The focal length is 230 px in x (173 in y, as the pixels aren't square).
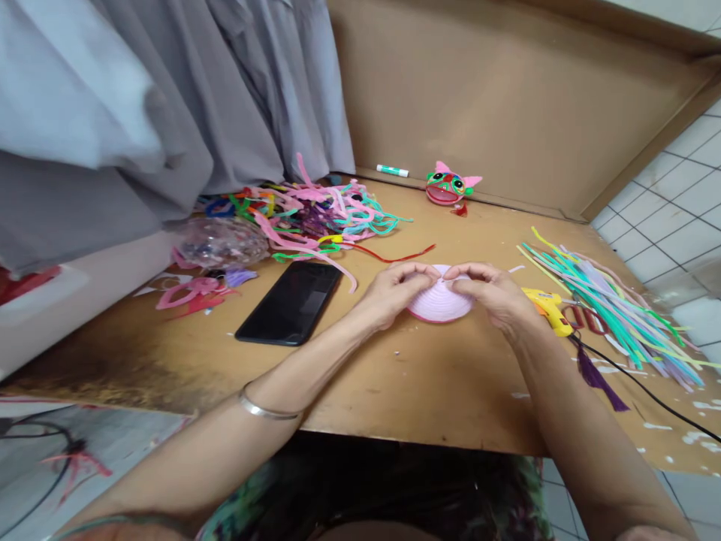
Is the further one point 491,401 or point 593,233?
point 593,233

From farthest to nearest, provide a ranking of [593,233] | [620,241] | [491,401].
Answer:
[593,233]
[620,241]
[491,401]

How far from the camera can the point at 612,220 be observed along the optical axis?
53.6cm

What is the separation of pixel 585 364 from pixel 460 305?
0.789 feet

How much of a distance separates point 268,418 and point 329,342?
0.087 metres

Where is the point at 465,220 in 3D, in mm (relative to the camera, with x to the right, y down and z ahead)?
(274, -174, 570)

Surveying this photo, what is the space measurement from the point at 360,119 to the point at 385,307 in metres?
0.738

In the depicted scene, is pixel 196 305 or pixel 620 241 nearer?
pixel 196 305

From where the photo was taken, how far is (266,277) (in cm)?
40.1

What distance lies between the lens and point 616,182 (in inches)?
20.83

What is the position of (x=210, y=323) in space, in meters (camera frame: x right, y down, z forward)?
(-0.176, 0.087, 0.349)

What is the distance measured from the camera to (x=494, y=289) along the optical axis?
0.700 feet

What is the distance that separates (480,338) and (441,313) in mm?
94

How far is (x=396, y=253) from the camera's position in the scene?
468mm

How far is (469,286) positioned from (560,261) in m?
0.387

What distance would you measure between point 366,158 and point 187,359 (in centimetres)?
72.4

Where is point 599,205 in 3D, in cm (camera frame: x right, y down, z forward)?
(74.7, -27.5, 57.7)

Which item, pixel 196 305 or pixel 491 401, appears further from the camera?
pixel 196 305

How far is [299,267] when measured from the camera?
44.1 cm

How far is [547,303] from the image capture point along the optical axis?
0.334 m

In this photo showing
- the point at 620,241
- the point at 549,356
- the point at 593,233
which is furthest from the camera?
the point at 593,233

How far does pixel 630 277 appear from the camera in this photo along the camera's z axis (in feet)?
1.376

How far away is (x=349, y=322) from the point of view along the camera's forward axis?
0.774 feet
